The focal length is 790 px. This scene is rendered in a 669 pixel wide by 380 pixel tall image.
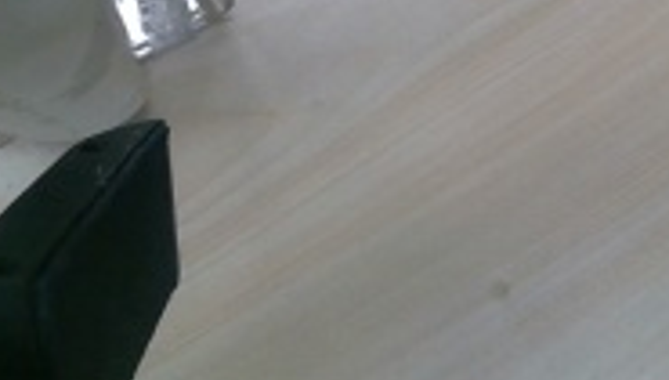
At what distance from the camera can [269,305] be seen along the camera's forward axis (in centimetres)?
24.7

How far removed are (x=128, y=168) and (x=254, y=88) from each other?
15.9 centimetres

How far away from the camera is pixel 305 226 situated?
0.814 ft

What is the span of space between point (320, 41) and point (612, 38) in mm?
102

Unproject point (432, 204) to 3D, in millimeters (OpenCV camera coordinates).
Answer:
(32, 4, 254)

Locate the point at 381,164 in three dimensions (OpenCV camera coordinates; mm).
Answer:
(15, -8, 251)

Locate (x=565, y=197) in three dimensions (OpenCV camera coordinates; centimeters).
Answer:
(7.8, 0.2, 26.1)

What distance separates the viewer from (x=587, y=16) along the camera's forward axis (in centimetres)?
26.0

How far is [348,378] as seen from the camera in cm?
25.2

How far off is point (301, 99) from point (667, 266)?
138mm

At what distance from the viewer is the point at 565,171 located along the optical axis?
261 millimetres

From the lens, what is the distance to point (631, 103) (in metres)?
0.264

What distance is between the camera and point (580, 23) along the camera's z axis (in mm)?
260

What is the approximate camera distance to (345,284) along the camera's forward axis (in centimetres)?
25.1

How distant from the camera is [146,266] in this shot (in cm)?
9.1

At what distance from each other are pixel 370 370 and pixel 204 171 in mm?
81

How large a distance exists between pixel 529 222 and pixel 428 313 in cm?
4.5

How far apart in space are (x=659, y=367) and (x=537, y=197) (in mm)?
73
